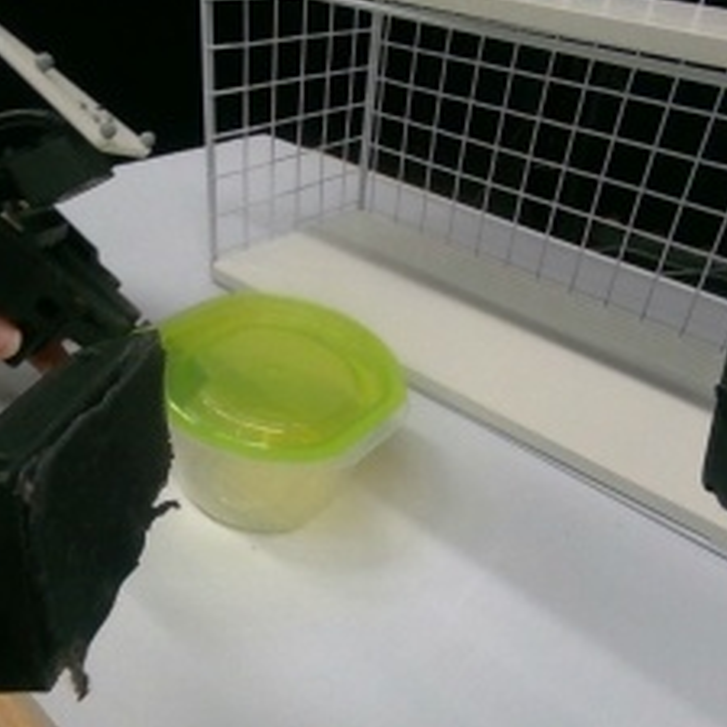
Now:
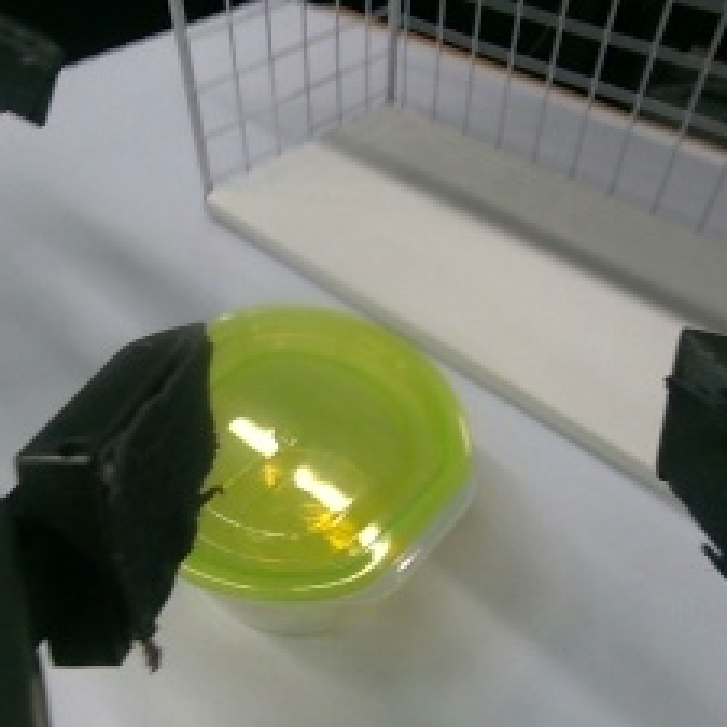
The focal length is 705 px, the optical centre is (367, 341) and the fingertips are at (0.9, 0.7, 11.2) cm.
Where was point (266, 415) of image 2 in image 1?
[246, 365]
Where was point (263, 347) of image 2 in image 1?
[248, 320]
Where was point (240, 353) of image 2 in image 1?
[228, 323]
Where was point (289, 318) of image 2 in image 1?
[274, 302]
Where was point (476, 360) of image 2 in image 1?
[430, 377]
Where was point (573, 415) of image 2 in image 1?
[515, 418]
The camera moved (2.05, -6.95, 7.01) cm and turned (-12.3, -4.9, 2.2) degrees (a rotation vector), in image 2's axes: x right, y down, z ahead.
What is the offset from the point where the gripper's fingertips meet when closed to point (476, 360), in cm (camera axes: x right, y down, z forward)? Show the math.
In image 1: (430, 377)
Lens distortion: small
With the camera's turn undone = (430, 377) rotated by (12.3, 4.9, -2.2) degrees = (491, 220)
Disparity in y = 220 − 360 = -140 px
Pixels from centre = 220 − 341 = -121 px
Depth = (focal length × move down − pixels from centre × move ahead) / disparity = (705 × (-6.95) − (-121) × 7.01) / (-140) = (-4899.75 − (-848.21)) / (-140) = -4051.54 / (-140) = 28.9 cm
Right of the camera = (x − centre x) × depth / focal length = (476 − 367) × 28.9 / 705 = 4.5 cm
Down from the camera = (y − centre y) × depth / focal length = (360 − 341) × 28.9 / 705 = 0.8 cm
Offset = (right, down, depth) − fingertips = (4.5, 0.8, 28.9) − (0.9, 0.7, 11.2) = (3.6, 0.1, 17.7) cm
Between the fingers? no
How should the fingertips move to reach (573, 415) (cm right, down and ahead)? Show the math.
In image 1: (515, 418)
Lens distortion: small
With the camera's turn undone = (515, 418) rotated by (12.3, 4.9, -2.2) degrees = (580, 259)
Disparity in y = 259 − 415 = -156 px
Pixels from centre = 259 − 341 = -82 px
Depth = (focal length × move down − pixels from centre × move ahead) / disparity = (705 × (-6.95) − (-82) × 7.01) / (-156) = (-4899.75 − (-574.82)) / (-156) = -4324.93 / (-156) = 27.7 cm
Right of the camera = (x − centre x) × depth / focal length = (573 − 367) × 27.7 / 705 = 8.1 cm
Down from the camera = (y − centre y) × depth / focal length = (415 − 341) × 27.7 / 705 = 2.9 cm
Offset = (right, down, depth) − fingertips = (8.1, 2.9, 27.7) − (0.9, 0.7, 11.2) = (7.2, 2.2, 16.5) cm
Between the fingers? no
